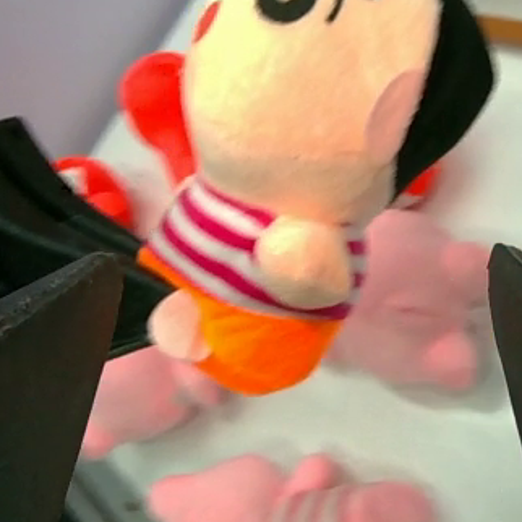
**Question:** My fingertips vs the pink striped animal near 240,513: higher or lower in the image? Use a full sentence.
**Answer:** In the image, the fingertips appear higher than the pink striped animal near 240,513.

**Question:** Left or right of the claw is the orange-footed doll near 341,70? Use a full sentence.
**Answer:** For alignment with the orange-footed doll near 341,70, the direction of travel is right.

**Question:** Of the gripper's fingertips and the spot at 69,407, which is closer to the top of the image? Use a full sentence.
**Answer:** The gripper's fingertips are nearer the top of the image than the spot at 69,407.

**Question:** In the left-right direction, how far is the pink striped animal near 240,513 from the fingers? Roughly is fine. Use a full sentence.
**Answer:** To be in line with the pink striped animal near 240,513, the fingertips should slide 2 inches to the left.

